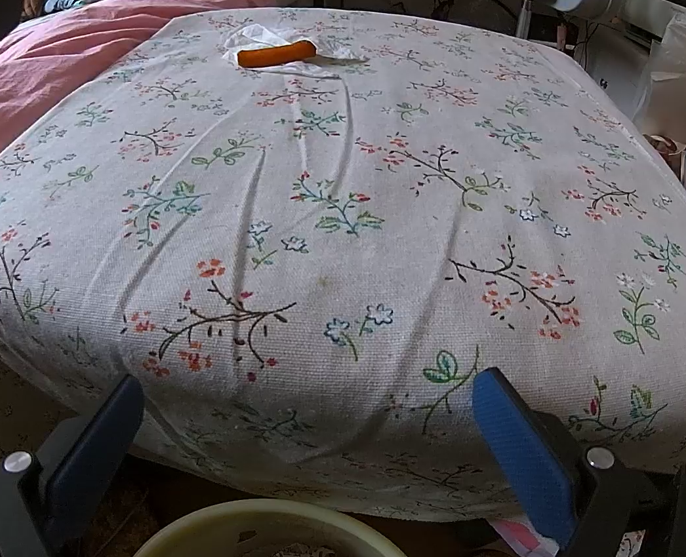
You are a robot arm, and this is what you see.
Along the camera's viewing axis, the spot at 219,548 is 11.1 inches out.
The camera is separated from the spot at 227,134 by 8.4 inches.
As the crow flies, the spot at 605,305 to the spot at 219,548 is 13.3 inches.
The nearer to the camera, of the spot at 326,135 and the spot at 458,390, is the spot at 458,390.
